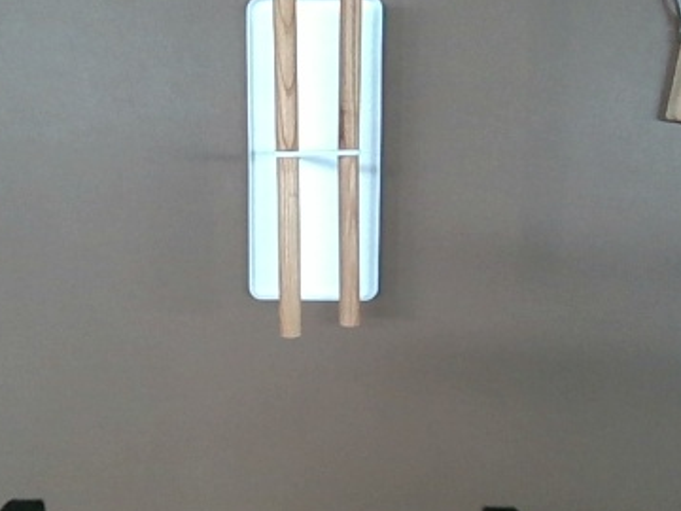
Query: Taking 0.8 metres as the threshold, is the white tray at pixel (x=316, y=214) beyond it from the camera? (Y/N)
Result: N
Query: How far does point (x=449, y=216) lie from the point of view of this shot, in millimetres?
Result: roughly 608 millimetres
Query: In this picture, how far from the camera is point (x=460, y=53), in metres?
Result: roughly 0.590 metres
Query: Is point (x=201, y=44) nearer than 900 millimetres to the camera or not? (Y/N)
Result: Y
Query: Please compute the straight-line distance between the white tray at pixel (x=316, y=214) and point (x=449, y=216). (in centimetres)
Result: roughly 10.9 centimetres
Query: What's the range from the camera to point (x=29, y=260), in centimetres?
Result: roughly 60.5 centimetres
